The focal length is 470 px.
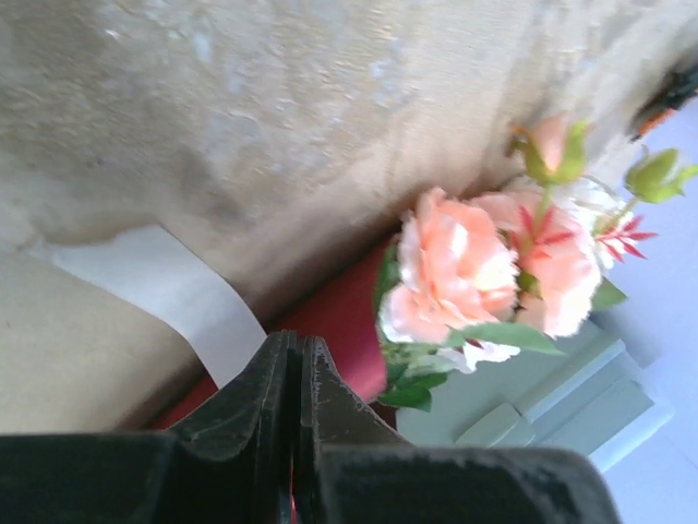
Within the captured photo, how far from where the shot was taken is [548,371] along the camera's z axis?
0.64m

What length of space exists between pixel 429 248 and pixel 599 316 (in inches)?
22.28

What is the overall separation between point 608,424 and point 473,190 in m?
0.51

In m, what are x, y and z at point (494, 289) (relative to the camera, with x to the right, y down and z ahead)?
(0.060, 0.012, 0.199)

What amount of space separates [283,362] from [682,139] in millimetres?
386

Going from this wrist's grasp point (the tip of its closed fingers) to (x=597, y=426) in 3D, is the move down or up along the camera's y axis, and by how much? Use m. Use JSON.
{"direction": "down", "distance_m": 0.185}

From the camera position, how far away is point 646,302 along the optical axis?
21.62 inches

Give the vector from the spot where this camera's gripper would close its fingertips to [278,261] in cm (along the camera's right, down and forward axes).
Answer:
(-1.2, -2.5, 3.5)

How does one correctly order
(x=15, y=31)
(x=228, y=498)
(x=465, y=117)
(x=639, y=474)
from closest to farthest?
1. (x=228, y=498)
2. (x=15, y=31)
3. (x=465, y=117)
4. (x=639, y=474)

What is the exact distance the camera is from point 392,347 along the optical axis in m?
0.22

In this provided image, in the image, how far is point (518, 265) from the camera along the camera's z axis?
22.0 centimetres

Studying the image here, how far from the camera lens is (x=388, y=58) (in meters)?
0.14

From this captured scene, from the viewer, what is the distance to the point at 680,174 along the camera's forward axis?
277mm

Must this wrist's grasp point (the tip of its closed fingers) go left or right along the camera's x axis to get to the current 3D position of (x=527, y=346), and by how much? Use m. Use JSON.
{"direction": "right", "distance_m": 0.094}

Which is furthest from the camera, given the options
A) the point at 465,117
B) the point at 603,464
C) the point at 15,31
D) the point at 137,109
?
the point at 603,464

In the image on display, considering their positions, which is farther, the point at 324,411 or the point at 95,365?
the point at 95,365

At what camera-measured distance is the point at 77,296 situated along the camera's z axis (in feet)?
0.42

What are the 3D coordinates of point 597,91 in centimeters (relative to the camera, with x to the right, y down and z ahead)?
(12.8, -8.9, 25.0)

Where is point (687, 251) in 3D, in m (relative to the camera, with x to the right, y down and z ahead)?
(0.305, -0.009, 0.439)

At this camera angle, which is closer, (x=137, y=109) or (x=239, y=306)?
(x=137, y=109)

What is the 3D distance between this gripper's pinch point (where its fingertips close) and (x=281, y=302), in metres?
0.07

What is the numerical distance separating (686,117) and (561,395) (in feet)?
1.29

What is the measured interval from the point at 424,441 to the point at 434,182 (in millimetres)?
524

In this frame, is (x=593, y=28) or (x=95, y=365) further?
(x=593, y=28)

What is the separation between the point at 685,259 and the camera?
45.0 centimetres

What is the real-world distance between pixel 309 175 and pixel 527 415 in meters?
0.58

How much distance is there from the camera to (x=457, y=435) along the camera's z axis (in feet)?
2.11
